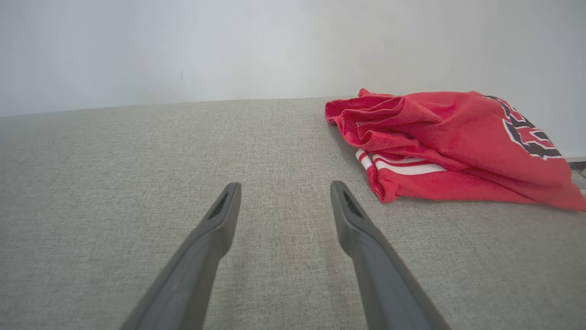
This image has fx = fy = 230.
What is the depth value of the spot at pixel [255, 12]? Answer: 0.410 meters
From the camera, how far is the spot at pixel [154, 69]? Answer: 0.456 meters
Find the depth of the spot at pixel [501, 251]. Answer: 0.143 meters
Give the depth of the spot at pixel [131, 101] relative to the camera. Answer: 0.491 meters
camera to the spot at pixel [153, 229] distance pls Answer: 0.148 meters
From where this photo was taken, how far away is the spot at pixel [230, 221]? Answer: 0.090 meters
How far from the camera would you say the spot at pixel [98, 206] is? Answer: 0.162 meters
